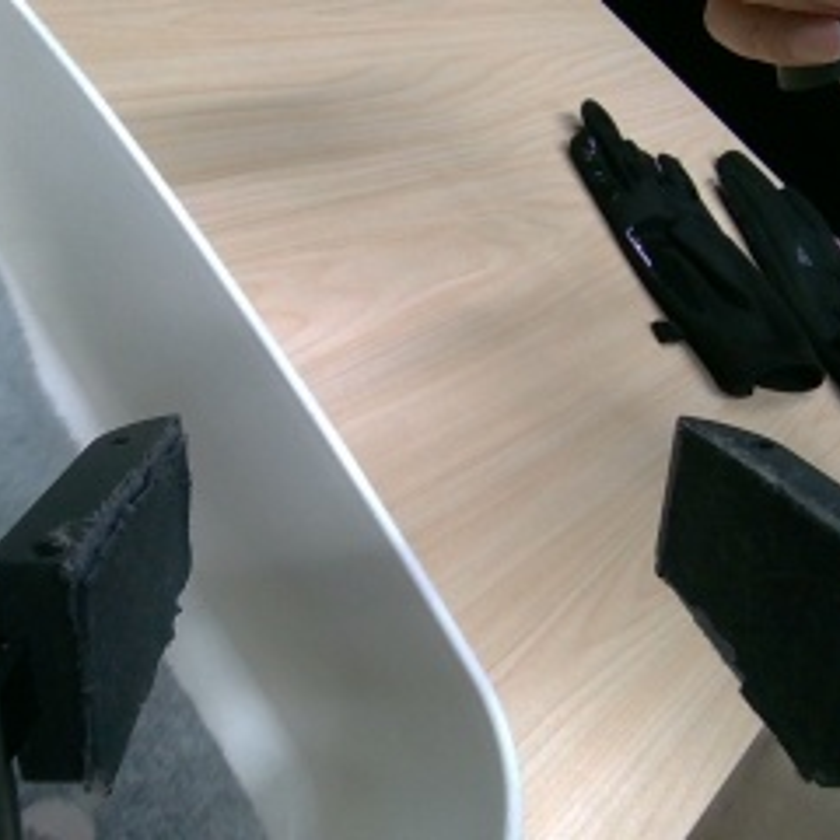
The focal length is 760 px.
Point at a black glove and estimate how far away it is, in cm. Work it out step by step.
Pixel: (719, 302)
Endpoints: (582, 118), (785, 391)
Size in pixels = √((785 − 582)² + (391 − 118)²) = 340 px
Physical size ≈ 20.5 cm
Distance from the camera = focal length × physical size / size in pixels = 760 × 20.5 / 340 = 45.8 cm
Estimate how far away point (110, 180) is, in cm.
20.1
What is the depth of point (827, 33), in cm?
19.8
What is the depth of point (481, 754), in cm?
14.9
